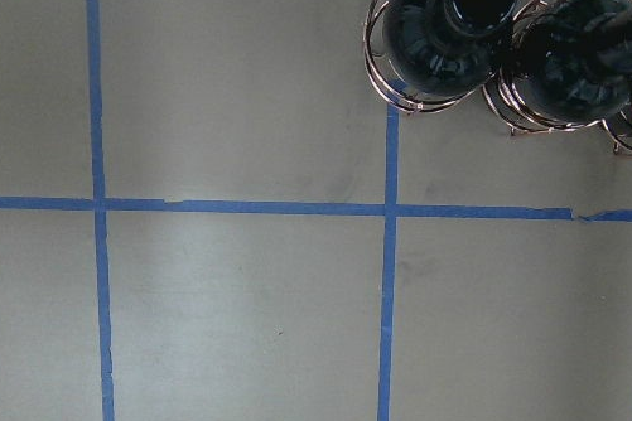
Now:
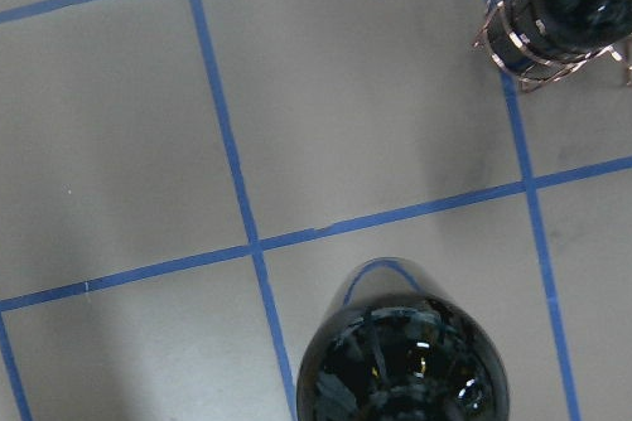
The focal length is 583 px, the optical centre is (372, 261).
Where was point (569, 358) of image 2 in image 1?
[391, 389]
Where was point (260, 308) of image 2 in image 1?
[92, 266]
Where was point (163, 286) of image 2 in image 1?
out of view
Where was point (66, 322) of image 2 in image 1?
out of view
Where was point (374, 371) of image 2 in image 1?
out of view
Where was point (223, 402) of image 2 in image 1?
[36, 351]
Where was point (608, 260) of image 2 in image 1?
[451, 303]
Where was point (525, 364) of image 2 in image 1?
[346, 385]
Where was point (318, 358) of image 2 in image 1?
moved
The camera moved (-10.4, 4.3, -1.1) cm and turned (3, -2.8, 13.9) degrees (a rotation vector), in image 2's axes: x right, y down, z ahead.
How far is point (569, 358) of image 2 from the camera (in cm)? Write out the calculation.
Match in image 1: (391, 389)
Lens distortion: small
With the camera's turn undone = (391, 389) rotated by (-3, 2.8, -13.9) degrees = (454, 410)
Parallax in x = 454 - 569 = -115 px
Pixels from centre = 454 - 372 = 82 px
Depth = (focal length · move right - pixels from centre · move ahead) / parallax = (583 · (-10.4) - 82 · (-1.1)) / (-115) = (-6063.2 - (-90.2)) / (-115) = -5973 / (-115) = 51.9 cm
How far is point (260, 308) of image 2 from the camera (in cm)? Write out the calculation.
Match in image 1: (92, 266)
Lens distortion: small
With the camera's turn undone = (92, 266) rotated by (-3, 2.8, -13.9) degrees = (138, 359)
Parallax in x = 138 - 260 = -122 px
Pixels from centre = 138 - 372 = -234 px
Depth = (focal length · move right - pixels from centre · move ahead) / parallax = (583 · (-10.4) - (-234) · (-1.1)) / (-122) = (-6063.2 - 257.4) / (-122) = -6320.6 / (-122) = 51.8 cm
